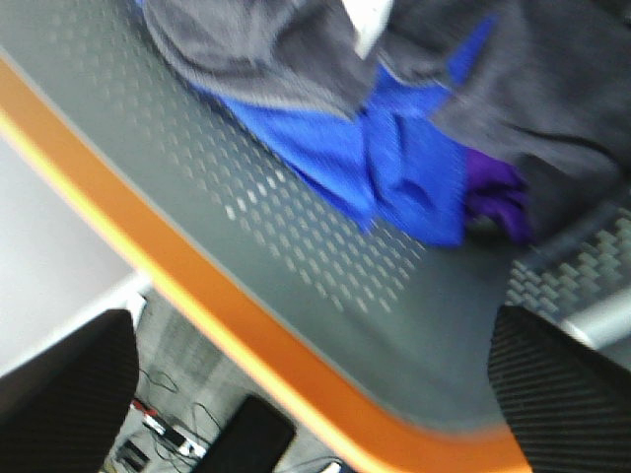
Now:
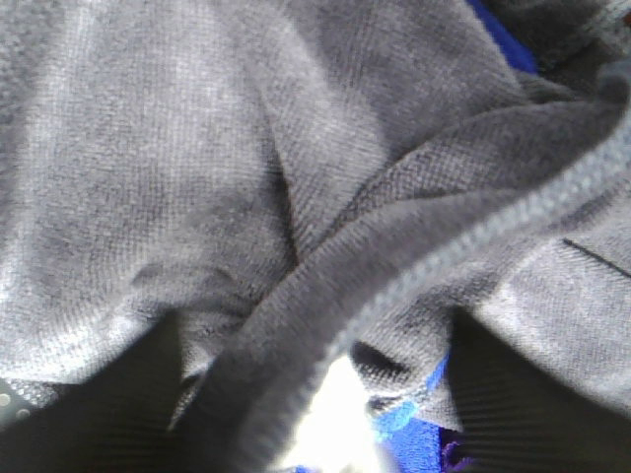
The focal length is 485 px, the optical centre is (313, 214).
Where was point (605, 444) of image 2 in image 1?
on the gripper
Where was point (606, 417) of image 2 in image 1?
on the gripper
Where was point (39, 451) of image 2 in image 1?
on the gripper
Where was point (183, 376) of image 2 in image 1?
on the gripper
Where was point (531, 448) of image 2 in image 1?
on the gripper
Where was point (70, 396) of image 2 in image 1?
on the gripper
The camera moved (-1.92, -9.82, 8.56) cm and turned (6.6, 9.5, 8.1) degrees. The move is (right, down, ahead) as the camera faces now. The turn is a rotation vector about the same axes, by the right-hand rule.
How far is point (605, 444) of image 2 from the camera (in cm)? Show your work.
Match in image 1: it moves with the camera, so can't triangulate
Depth by eye ≈ 6.5 cm
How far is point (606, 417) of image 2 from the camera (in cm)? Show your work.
Match in image 1: it moves with the camera, so can't triangulate
Depth by eye ≈ 7.3 cm
